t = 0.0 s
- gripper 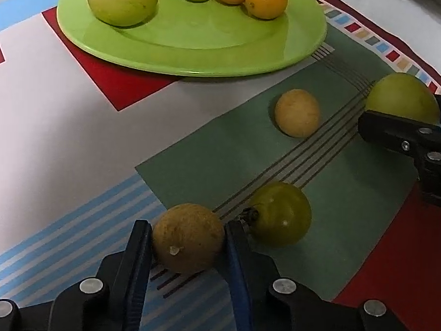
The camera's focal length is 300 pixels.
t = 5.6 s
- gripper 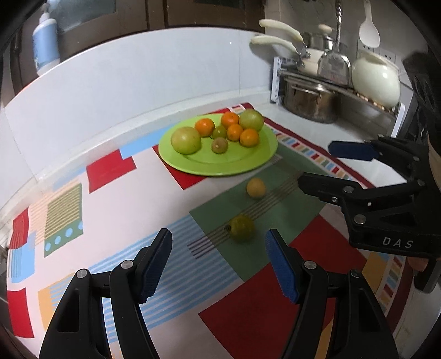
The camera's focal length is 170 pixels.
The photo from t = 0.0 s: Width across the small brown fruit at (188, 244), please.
3 centimeters
